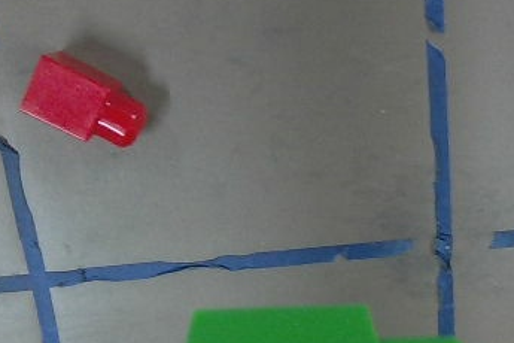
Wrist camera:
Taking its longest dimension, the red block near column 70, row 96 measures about 6 cm.
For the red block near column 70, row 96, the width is 4 cm.
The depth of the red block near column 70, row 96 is 35 cm.
